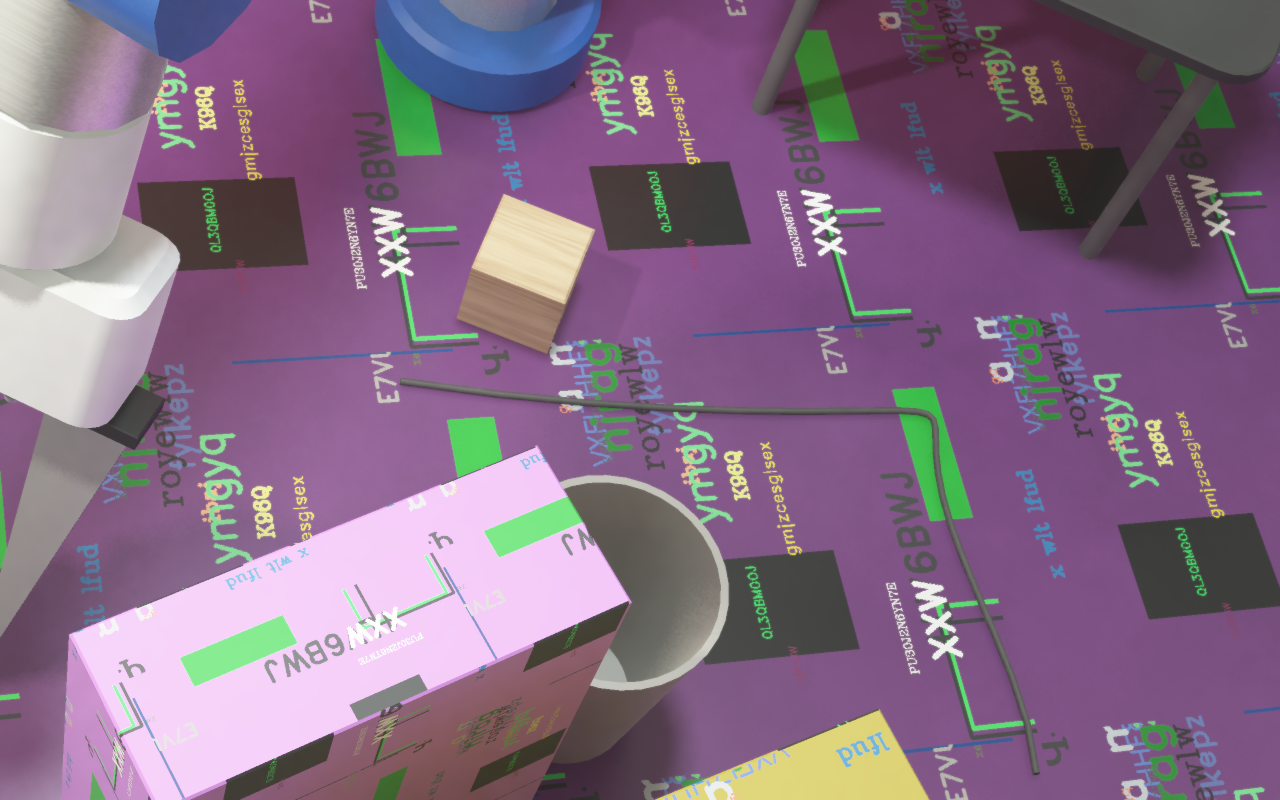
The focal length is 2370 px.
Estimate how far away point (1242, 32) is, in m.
0.988
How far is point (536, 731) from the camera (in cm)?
78.5
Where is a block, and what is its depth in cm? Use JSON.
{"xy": [525, 273], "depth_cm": 98.2}
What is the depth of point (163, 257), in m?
0.707
